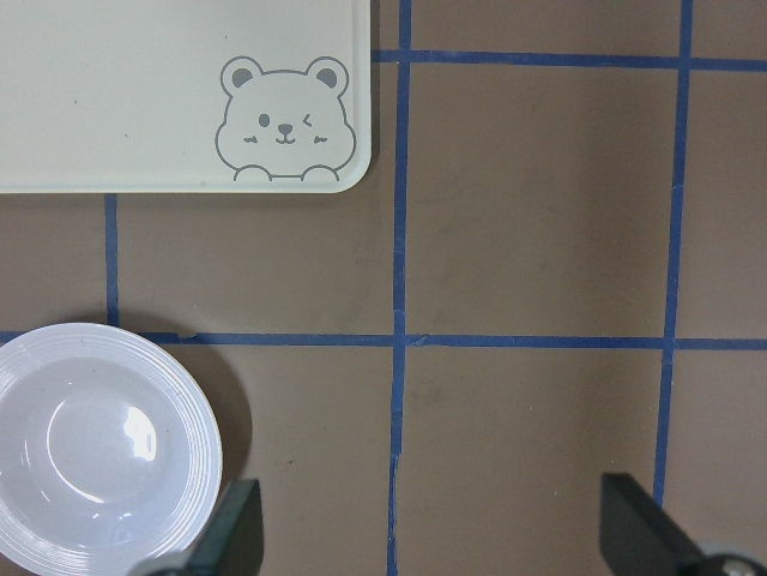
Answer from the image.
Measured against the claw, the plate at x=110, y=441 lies left.
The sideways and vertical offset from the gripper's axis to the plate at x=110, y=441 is 251 millimeters to the left and 109 millimeters down.
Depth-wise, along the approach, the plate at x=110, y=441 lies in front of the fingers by 310 millimeters.
